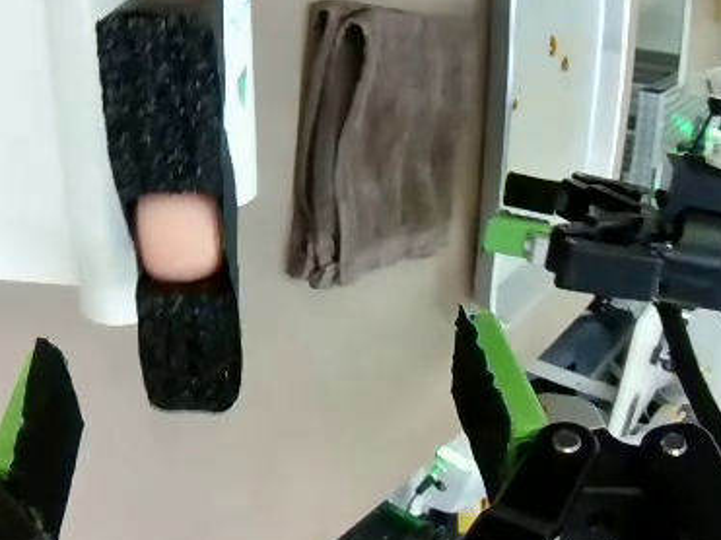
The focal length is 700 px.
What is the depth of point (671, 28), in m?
2.869
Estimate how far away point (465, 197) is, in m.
0.536
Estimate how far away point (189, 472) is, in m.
0.374
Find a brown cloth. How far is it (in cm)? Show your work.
Pixel: (377, 111)
Edge pixels: (365, 271), (389, 10)
Apparent span = √((389 - 365)² + (271 - 10)²) = 262 px
Actual span ≈ 16.1 cm
Depth = focal length · actual span / apparent span = 700 · 16.1 / 262 = 43.0 cm
